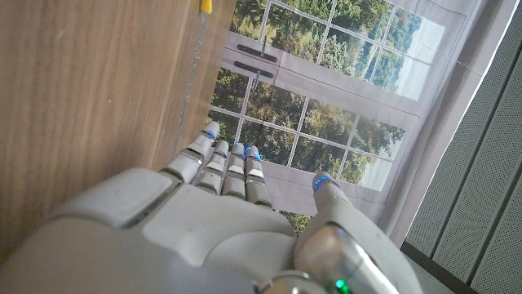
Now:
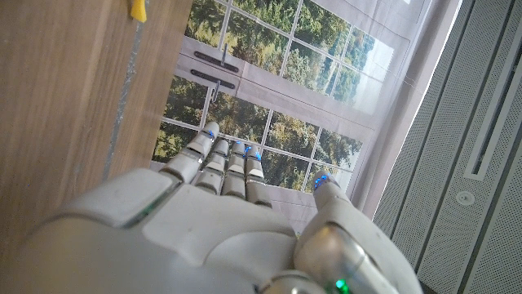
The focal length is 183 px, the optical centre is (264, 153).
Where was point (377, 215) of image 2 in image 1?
[421, 215]
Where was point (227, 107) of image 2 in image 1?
[266, 95]
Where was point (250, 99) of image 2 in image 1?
[287, 87]
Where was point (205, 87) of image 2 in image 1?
[247, 77]
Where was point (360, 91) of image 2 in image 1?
[403, 75]
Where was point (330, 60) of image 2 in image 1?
[370, 44]
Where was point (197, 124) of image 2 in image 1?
[239, 112]
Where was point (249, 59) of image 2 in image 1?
[287, 48]
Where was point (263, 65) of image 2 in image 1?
[300, 54]
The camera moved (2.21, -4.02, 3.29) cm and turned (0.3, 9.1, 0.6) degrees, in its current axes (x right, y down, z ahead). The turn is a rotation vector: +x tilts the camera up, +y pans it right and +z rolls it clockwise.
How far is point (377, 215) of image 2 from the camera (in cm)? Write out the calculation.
Match in image 1: (421, 215)
Lens distortion: small
Corrected for the turn = (421, 215) rotated by (-0.3, -9.1, -0.6) degrees = (377, 208)
Disparity in y = 208 - 215 = -7 px, too small to triangulate
Depth ≈ 141.5 cm
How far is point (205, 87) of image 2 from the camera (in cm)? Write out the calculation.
Match in image 1: (247, 77)
Lens distortion: small, but non-square pixels can throw off triangulation
Depth ≈ 52.3 cm
